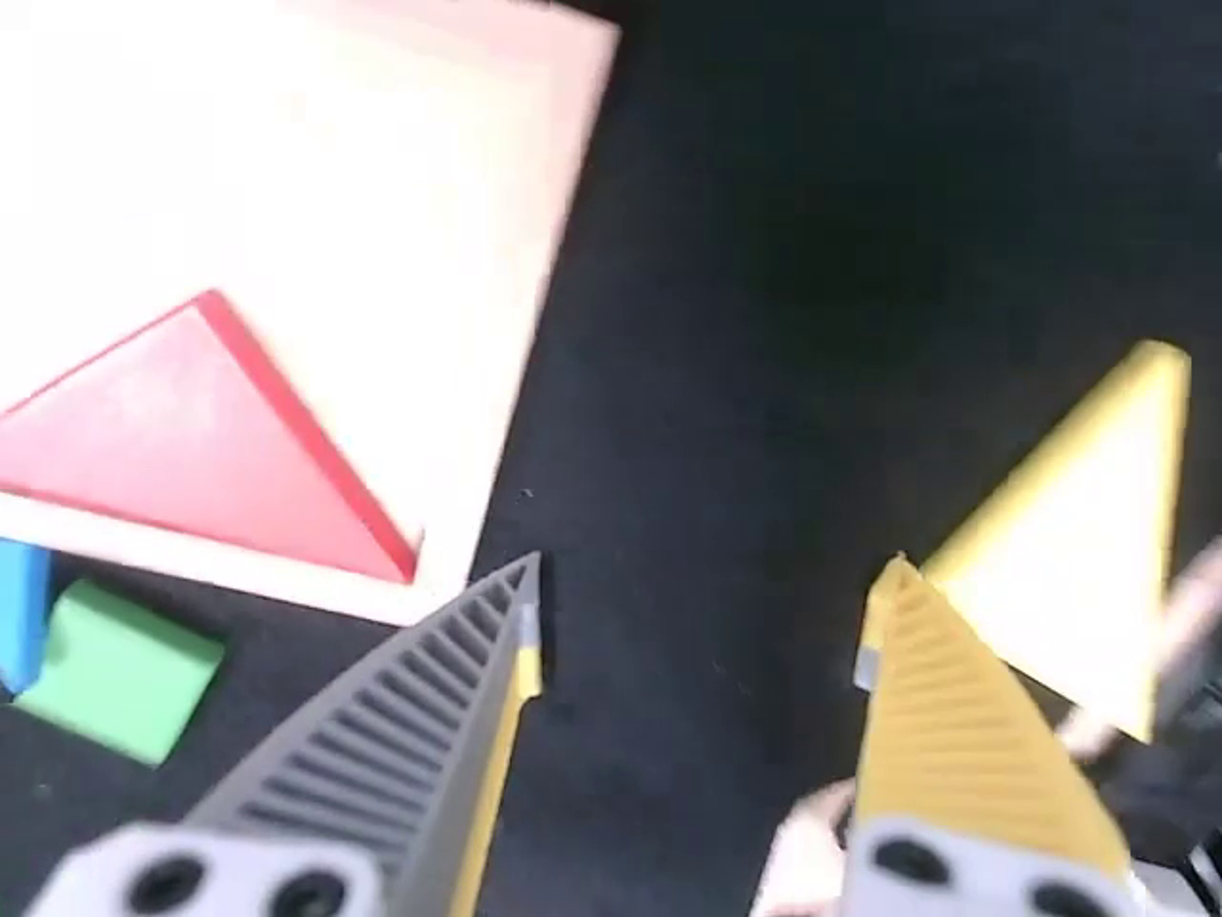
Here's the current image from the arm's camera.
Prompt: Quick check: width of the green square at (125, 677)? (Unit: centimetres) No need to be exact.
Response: It's about 3 cm across.

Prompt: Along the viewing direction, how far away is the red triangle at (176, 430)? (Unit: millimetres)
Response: Maybe 173 mm.

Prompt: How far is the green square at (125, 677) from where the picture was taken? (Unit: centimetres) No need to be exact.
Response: 19 cm or so.

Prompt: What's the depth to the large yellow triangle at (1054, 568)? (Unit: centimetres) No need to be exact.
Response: It's 19 cm away.

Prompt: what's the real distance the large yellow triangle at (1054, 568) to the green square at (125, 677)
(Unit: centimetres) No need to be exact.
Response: It comes to 20 cm.

